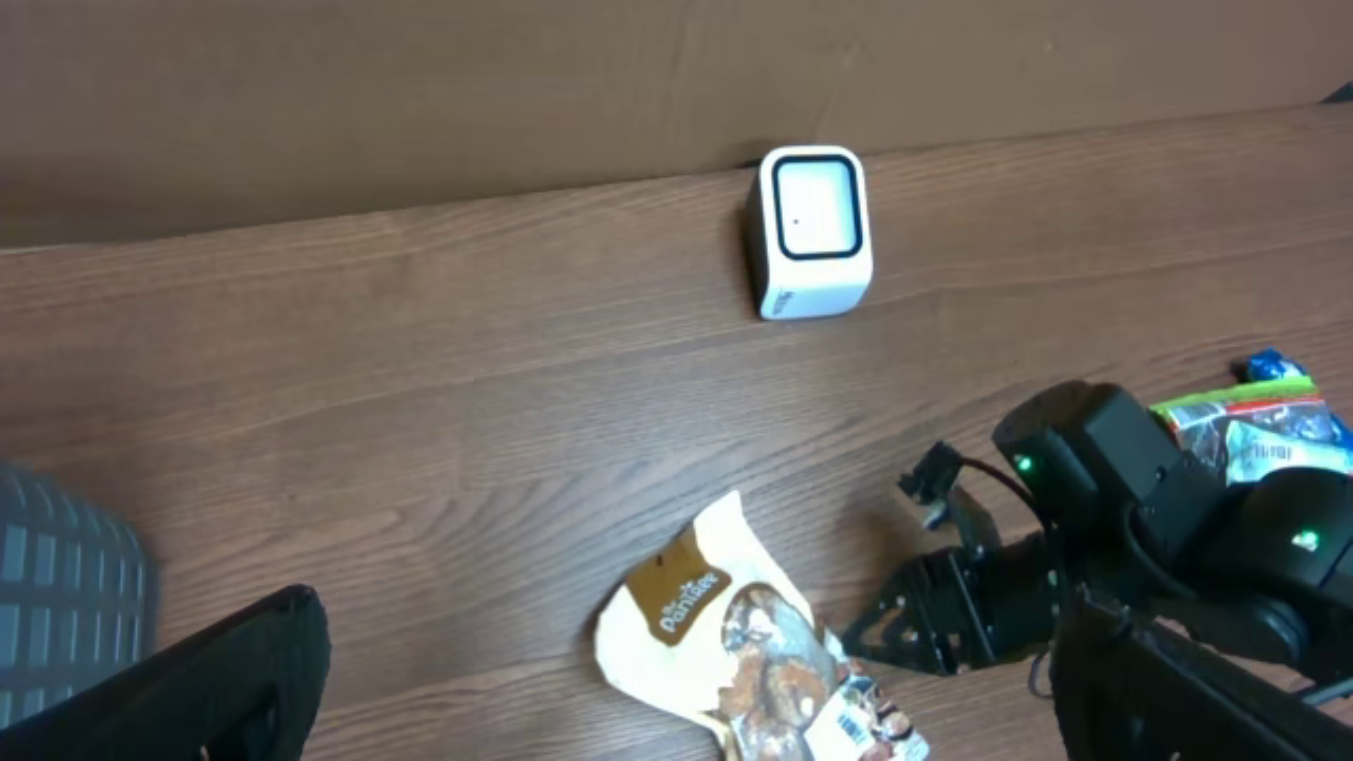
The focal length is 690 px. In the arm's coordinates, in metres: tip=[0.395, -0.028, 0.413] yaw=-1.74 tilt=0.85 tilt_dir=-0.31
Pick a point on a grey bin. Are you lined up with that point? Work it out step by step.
Grey bin: pixel (77, 569)
Going straight down, the gripper lands at: (579, 651)
Gap right in the image ≈ -0.270 m
Gap up in the image ≈ 0.035 m
Image right, in the arm's axes = (cos(yaw), sin(yaw)) = (cos(-1.74), sin(-1.74)) = (-0.168, -0.986)
Image up, in the arm's axes = (-sin(yaw), cos(yaw)) = (0.986, -0.168)
Move = gap right × image right + gap up × image up = -0.270 × (-0.168, -0.986) + 0.035 × (0.986, -0.168) = (0.080, 0.260) m
Target = tip + move = (0.395, -0.028) + (0.080, 0.260) = (0.475, 0.232) m
Length of the move = √(0.080² + 0.260²) = 0.272 m
Lined up (within 0.02 m)? 0.272 ≥ 0.02, so no
